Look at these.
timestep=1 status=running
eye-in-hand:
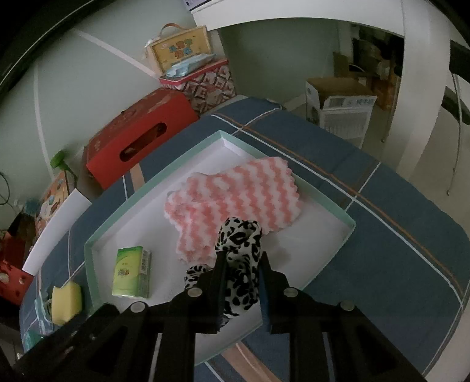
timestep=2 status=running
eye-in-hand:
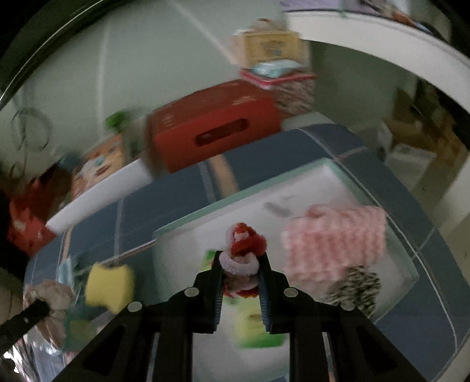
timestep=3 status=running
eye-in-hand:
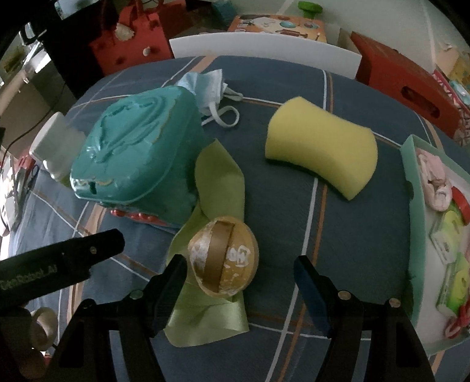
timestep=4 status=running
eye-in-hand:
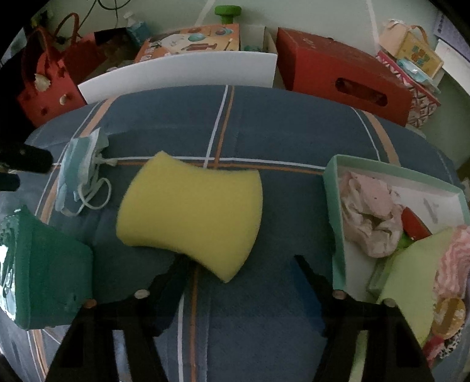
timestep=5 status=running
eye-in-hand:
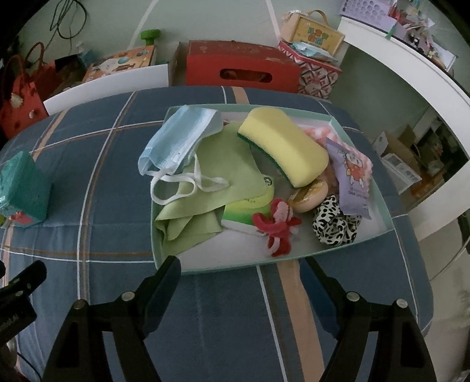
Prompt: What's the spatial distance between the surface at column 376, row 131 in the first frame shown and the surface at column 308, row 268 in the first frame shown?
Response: 1110 mm.

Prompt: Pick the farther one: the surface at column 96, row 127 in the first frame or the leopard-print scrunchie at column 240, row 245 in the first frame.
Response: The surface at column 96, row 127 in the first frame.

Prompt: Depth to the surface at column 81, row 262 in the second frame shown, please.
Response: 268 mm.

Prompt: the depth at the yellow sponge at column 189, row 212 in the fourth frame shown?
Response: 111 mm.

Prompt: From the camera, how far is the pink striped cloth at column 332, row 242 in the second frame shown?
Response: 192 mm.

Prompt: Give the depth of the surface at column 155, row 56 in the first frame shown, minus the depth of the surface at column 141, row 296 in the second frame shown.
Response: 224 mm.

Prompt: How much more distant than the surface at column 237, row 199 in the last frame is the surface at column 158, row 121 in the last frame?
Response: 92 mm.

